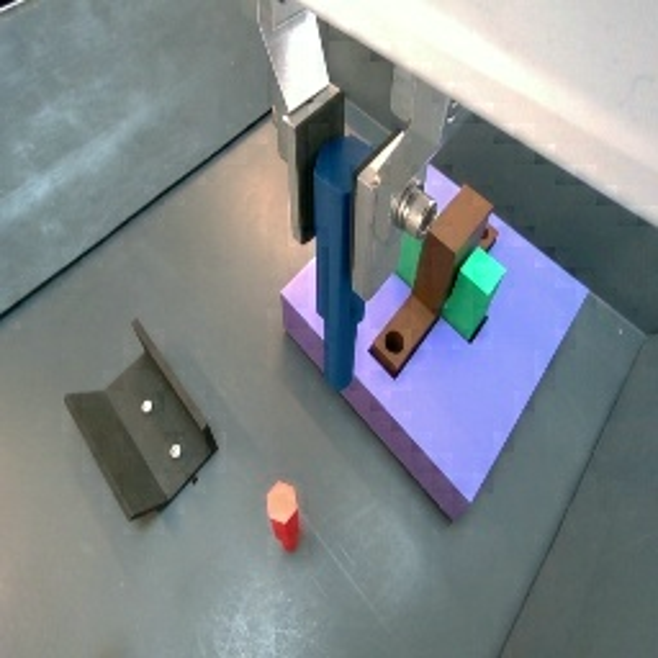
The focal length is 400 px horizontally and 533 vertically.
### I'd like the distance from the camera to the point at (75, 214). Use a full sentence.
The camera is separated from the point at (75, 214) by 485 mm.

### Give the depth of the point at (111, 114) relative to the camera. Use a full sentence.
The range from the camera to the point at (111, 114) is 500 mm.

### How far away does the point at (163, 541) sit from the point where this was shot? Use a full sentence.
Seen from the camera, the point at (163, 541) lies at a depth of 361 mm.

